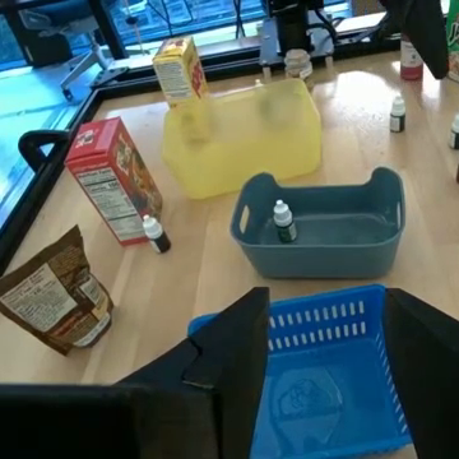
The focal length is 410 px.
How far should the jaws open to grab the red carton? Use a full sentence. A gripper closing on the red carton needs an opening of about 7.1 centimetres.
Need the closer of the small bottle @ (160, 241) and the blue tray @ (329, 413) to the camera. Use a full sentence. Out of the small bottle @ (160, 241) and the blue tray @ (329, 413), closest to the camera is the blue tray.
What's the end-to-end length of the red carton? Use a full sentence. The true length of the red carton, not its pixel size, is 13.5 centimetres.
